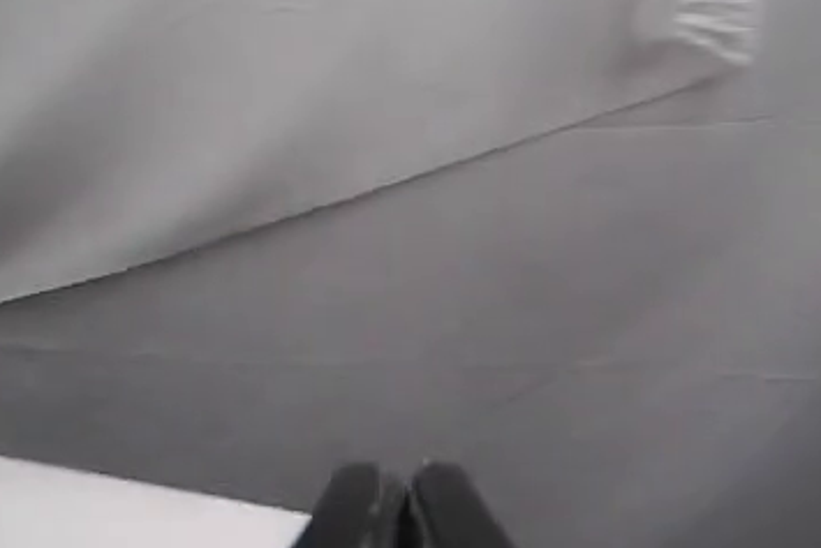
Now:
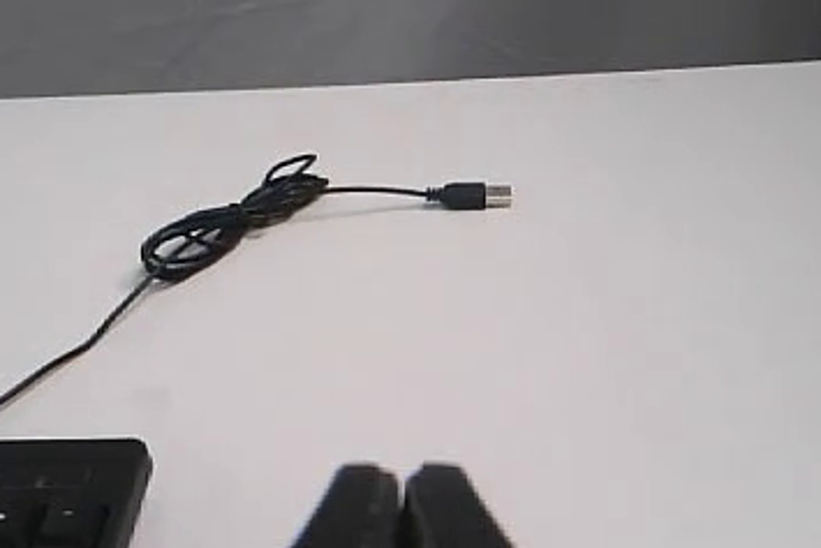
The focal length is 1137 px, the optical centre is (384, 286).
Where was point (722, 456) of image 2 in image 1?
out of view
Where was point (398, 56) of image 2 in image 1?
[739, 440]
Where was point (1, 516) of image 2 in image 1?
out of view
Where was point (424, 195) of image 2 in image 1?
out of view
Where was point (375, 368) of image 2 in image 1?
out of view
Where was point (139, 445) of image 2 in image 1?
out of view
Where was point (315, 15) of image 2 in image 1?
[660, 386]
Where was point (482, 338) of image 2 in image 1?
out of view
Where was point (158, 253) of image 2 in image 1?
out of view
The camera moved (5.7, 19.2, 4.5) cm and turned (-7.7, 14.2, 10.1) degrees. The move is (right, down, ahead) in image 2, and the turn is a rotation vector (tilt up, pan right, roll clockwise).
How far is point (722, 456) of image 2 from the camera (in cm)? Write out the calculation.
Match in image 1: out of view, so can't triangulate
Estimated depth ≈ 39.3 cm
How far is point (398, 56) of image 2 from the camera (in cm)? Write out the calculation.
Match in image 1: (739, 440)
Lens distortion: small
With the camera's turn undone = (739, 440) rotated by (7.7, -14.2, -10.1) degrees = (453, 246)
Parallax in y = 246 - 56 = 190 px
Pixels from centre = 246 - 286 = -40 px
Depth = (focal length × move down - pixels from centre × move ahead) / parallax = (1137 × 19.2 - (-40) × 4.5) / 190 = (21830.4 - (-180)) / 190 = 22010.4 / 190 = 115.8 cm
